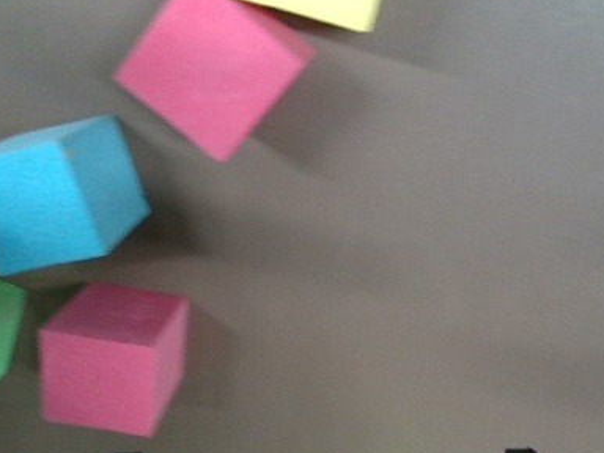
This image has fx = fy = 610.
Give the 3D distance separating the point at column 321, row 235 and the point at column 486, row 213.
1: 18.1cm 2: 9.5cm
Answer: 2: 9.5cm
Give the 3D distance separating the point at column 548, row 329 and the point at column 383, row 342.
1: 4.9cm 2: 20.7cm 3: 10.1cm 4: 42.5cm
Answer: 3: 10.1cm
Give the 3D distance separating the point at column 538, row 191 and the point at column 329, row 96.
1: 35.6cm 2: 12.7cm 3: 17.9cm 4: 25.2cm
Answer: 2: 12.7cm
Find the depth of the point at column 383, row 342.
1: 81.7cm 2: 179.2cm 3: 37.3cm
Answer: 3: 37.3cm
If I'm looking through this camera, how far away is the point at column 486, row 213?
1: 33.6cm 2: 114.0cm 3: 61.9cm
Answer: 1: 33.6cm
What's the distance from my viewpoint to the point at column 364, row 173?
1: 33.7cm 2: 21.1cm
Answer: 1: 33.7cm
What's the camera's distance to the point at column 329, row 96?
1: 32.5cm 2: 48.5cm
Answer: 1: 32.5cm
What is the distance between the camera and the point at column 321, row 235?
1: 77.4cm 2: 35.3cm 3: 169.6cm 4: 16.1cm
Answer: 2: 35.3cm
